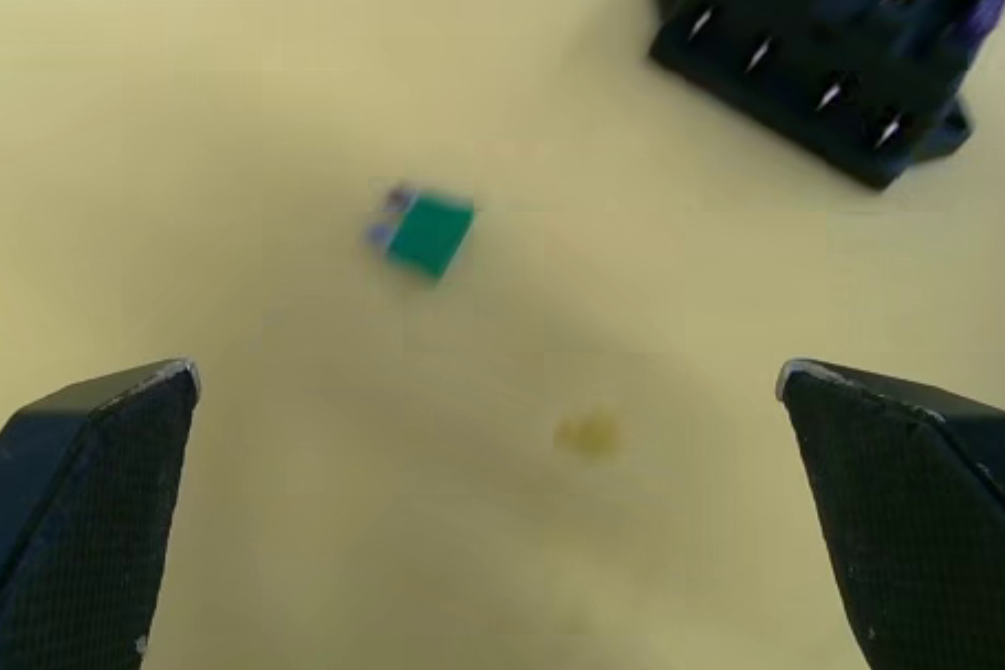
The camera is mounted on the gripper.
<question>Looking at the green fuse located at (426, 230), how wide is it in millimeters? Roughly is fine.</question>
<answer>17 mm</answer>
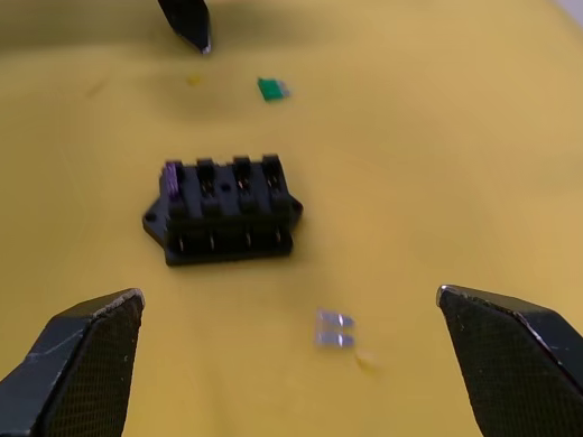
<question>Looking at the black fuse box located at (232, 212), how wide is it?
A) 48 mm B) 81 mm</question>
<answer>A</answer>
